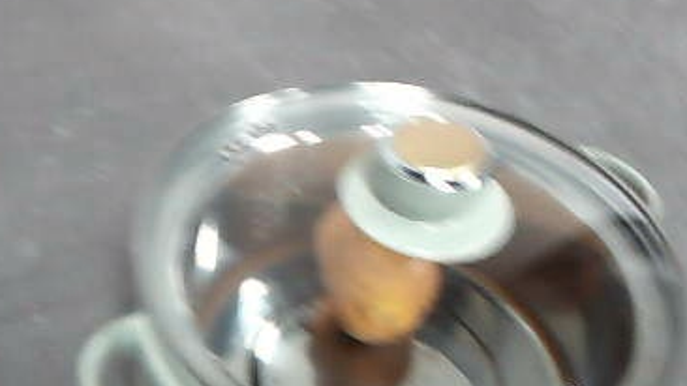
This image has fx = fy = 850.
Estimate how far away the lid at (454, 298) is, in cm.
35.9
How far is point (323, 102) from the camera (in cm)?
43.9
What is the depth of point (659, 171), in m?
0.645
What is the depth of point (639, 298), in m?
0.387
